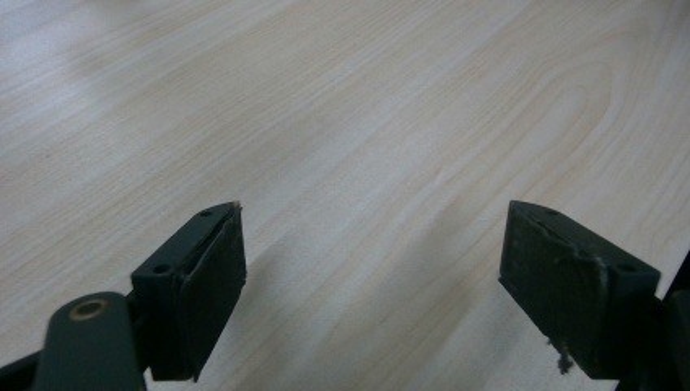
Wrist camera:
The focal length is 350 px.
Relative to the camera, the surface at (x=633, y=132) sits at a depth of 14 cm.
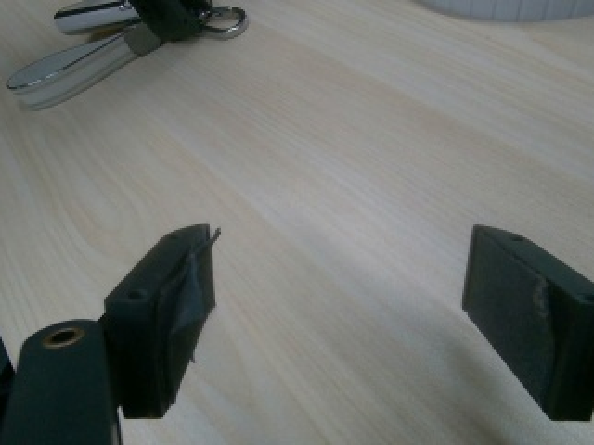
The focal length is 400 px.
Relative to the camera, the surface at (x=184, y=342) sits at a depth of 8 cm.
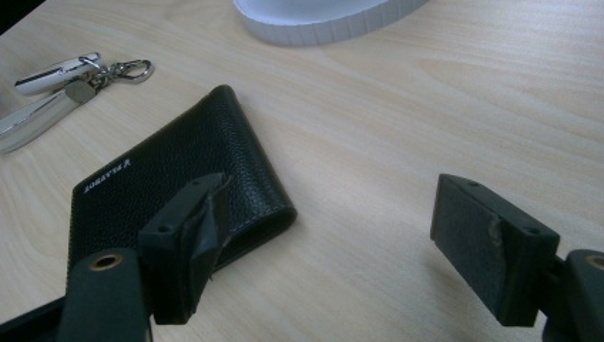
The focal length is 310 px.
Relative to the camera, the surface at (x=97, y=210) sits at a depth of 17 cm.
